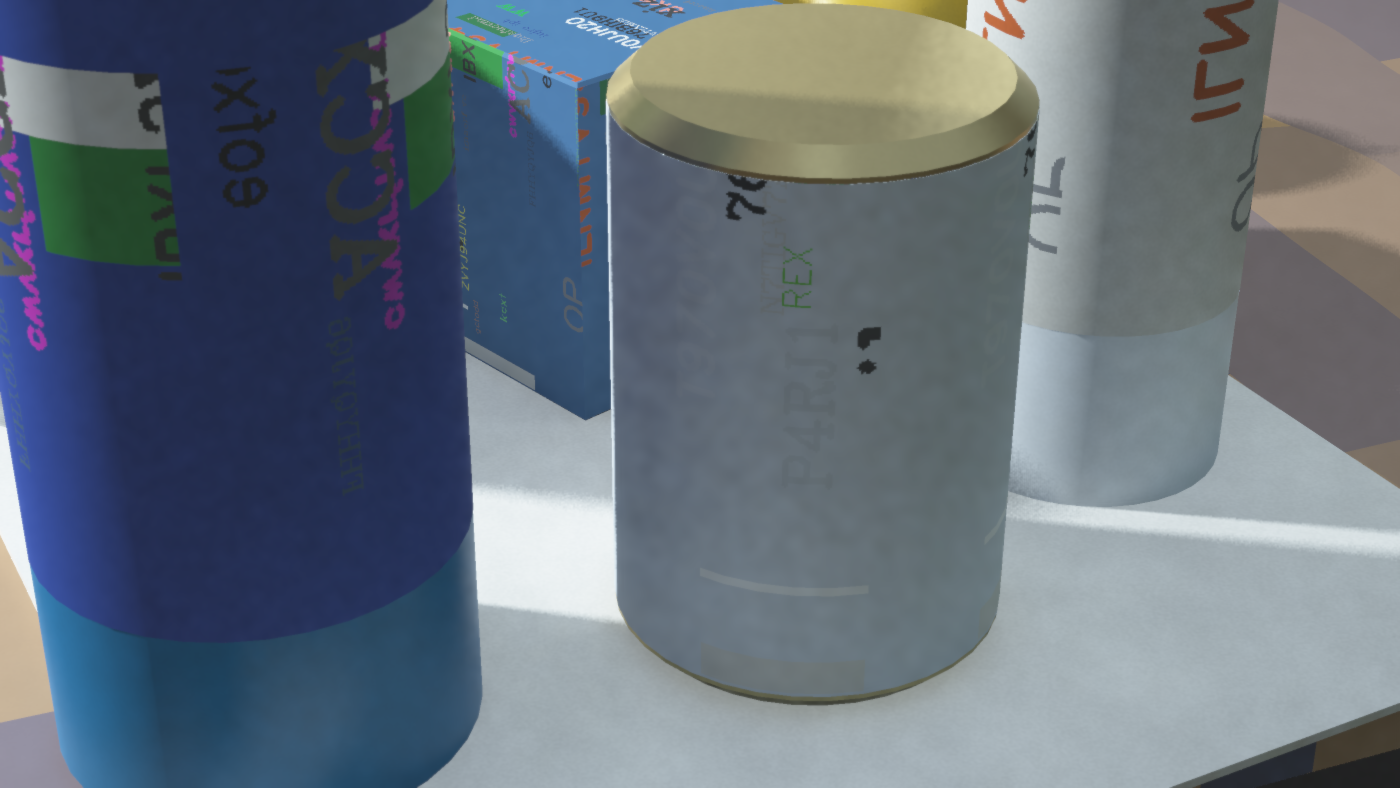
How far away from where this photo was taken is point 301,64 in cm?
32.2

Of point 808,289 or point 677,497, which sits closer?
point 808,289

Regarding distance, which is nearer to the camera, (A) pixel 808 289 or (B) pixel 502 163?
(A) pixel 808 289

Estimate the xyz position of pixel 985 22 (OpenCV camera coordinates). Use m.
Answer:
(0.055, -0.072, 0.443)

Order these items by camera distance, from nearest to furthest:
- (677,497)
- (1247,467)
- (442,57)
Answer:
(442,57), (677,497), (1247,467)

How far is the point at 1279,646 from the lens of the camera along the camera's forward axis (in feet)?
1.42

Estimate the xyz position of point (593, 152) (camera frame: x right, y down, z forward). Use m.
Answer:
(-0.022, -0.050, 0.476)

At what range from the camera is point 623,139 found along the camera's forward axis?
0.38 m

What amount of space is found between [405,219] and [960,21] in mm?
283

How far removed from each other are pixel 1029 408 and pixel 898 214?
0.375ft

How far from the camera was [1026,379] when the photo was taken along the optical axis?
0.47m

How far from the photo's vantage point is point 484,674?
423mm

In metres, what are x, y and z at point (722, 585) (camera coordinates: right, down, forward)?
(0.004, 0.034, 0.402)

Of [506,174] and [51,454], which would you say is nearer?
[51,454]

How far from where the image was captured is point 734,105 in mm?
375

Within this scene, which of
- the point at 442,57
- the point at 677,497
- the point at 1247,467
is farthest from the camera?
the point at 1247,467

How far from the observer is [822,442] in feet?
1.26

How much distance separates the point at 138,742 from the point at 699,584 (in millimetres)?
100

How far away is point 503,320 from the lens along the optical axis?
0.52 metres

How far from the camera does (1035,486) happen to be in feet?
1.56

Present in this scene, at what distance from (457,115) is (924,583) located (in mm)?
165

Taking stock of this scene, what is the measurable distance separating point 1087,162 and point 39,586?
0.21m

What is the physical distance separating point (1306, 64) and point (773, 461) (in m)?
0.38
